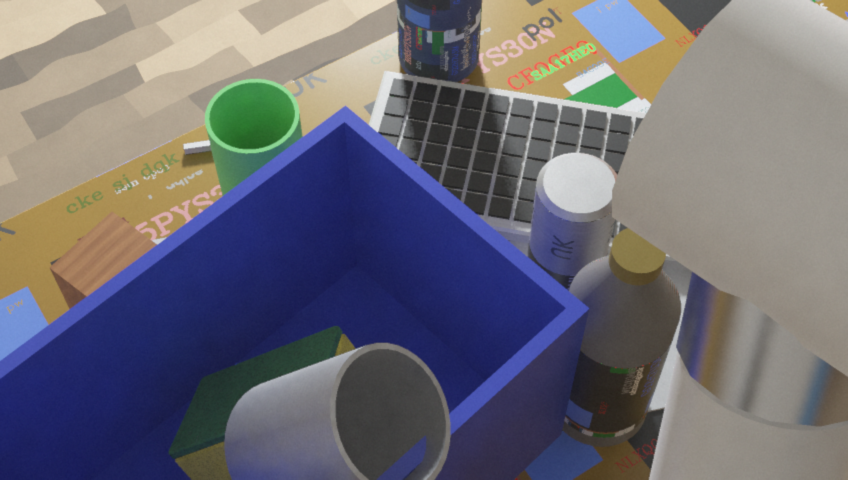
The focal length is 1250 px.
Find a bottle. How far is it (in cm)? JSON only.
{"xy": [621, 340], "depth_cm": 71.3}
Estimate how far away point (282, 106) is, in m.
0.892
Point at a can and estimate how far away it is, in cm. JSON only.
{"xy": [571, 215], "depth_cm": 77.0}
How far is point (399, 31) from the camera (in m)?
0.971
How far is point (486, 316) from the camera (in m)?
0.782
